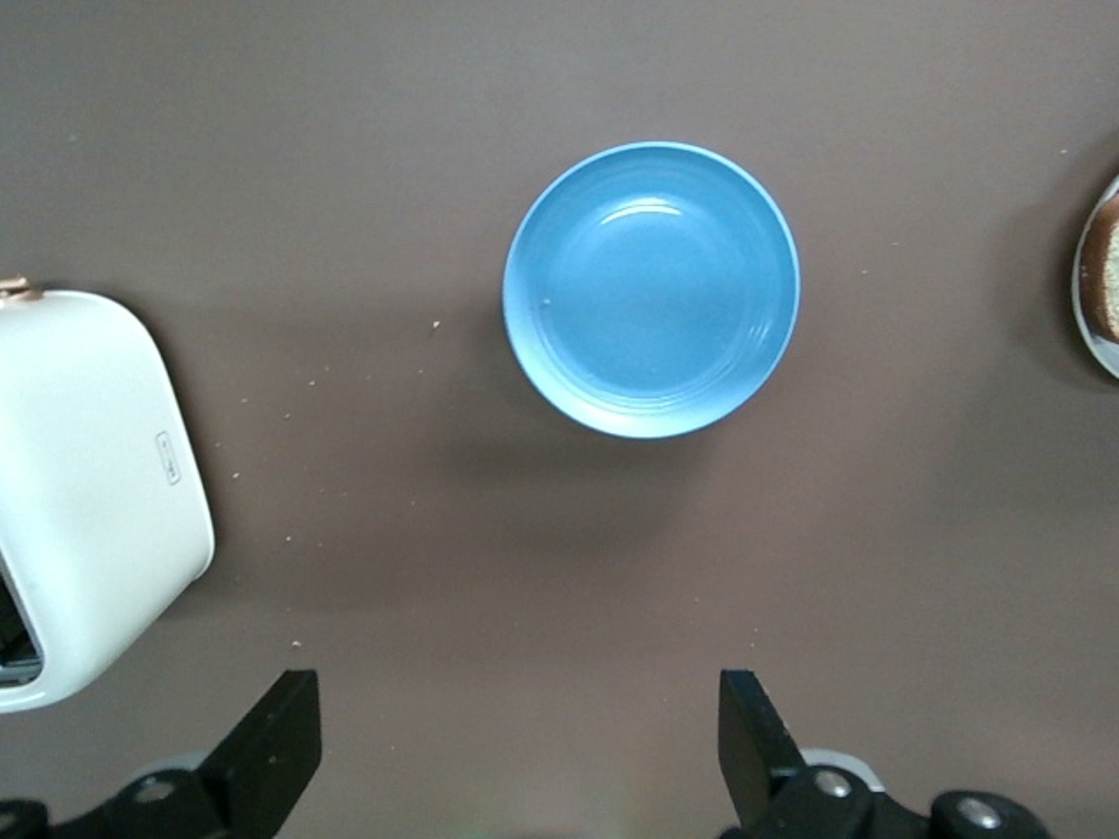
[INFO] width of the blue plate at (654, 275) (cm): 19.7
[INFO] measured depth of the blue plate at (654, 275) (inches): 18.4
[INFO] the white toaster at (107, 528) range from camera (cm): 40.2
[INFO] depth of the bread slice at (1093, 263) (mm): 437
